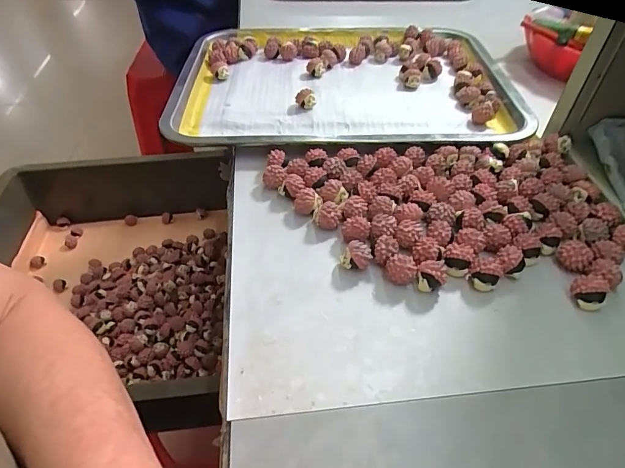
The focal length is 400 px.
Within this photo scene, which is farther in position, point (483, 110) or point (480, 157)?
point (483, 110)

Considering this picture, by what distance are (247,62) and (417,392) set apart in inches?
17.77

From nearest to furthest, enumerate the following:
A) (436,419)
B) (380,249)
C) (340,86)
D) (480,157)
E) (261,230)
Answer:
(436,419), (380,249), (261,230), (480,157), (340,86)

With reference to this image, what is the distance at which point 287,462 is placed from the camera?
0.20m

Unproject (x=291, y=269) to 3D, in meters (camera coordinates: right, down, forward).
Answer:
(-0.015, 0.025, 0.282)

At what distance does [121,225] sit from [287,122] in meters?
0.48

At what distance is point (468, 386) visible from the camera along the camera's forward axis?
0.742 ft

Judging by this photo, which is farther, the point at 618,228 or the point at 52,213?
the point at 52,213

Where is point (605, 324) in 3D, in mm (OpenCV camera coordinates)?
(183, 57, 252)

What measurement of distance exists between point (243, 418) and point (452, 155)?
0.867 ft

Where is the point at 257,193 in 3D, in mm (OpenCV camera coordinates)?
(-46, -34, 340)

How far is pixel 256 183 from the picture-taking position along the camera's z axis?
0.35 m

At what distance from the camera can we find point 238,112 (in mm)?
428

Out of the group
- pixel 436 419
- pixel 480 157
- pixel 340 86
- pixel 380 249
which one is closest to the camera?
pixel 436 419

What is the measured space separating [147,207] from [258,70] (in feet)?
1.28

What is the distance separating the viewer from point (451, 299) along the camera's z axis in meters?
0.27

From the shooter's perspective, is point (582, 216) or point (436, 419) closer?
point (436, 419)

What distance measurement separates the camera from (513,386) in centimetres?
22.5

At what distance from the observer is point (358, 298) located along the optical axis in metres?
0.27

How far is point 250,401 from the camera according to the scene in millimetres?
220

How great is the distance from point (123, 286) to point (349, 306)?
1.512 ft

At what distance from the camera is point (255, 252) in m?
0.29

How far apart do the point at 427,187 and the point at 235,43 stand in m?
0.35
